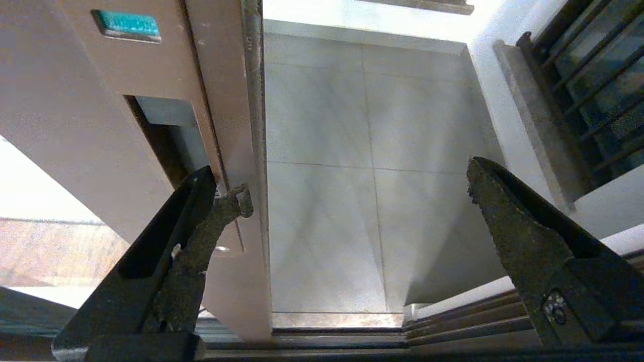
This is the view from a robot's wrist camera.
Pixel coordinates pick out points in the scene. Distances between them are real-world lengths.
Q1. I'd like to know the distance between pixel (431, 284) and pixel (553, 119).
A1. Close to 0.83 m.

Q2. Does the tiled balcony floor located at (327, 201) lie beyond 2 m of the camera? (Y/N)
A2. N

Q3. Is the distance from the camera to pixel (474, 86) greater than the distance to pixel (553, 119)? (Y/N)
A3. Y

Q4. What's the 3D distance the tiled balcony floor located at (327, 201) to pixel (566, 35)?
A4. Roughly 1.20 m in a straight line.

Q5. If I'm looking through this camera, how far away is pixel (307, 225)?
A5. It's roughly 1.27 m from the lens.

Q6. I need the actual distance from pixel (474, 86) to pixel (287, 337), not the on-screen one.
A6. approx 1.48 m

Q7. Say the depth of pixel (431, 284).
A7. Around 1.22 m.

